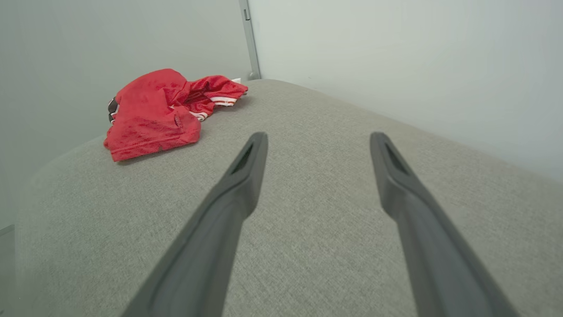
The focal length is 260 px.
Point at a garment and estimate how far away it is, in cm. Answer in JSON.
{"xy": [154, 117], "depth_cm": 37.2}
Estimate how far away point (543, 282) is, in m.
0.204
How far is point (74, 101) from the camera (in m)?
0.634
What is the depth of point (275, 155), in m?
0.356
